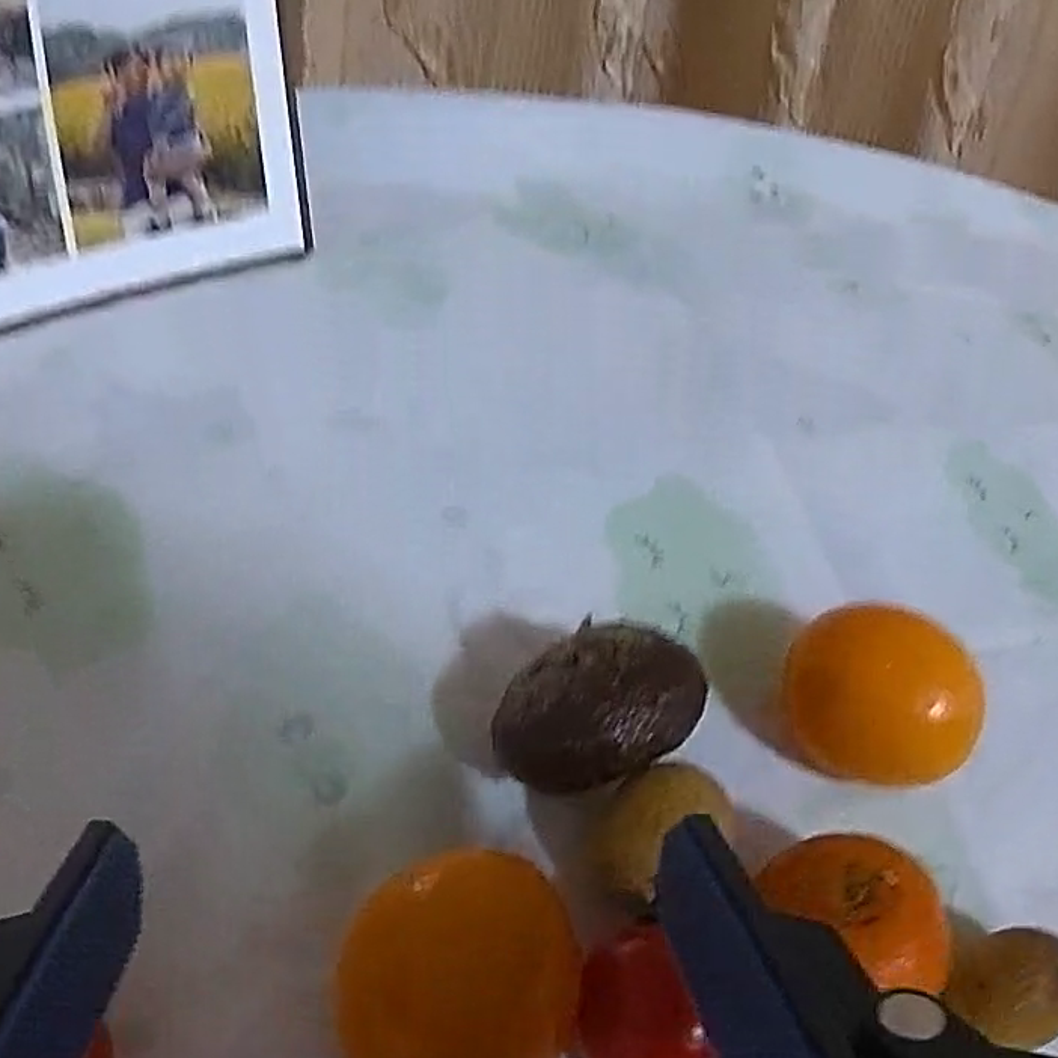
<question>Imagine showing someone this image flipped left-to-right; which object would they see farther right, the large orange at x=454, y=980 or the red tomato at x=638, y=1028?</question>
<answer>The large orange.</answer>
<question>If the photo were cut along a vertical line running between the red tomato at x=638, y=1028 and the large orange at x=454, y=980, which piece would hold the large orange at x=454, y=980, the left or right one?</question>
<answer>Left.</answer>
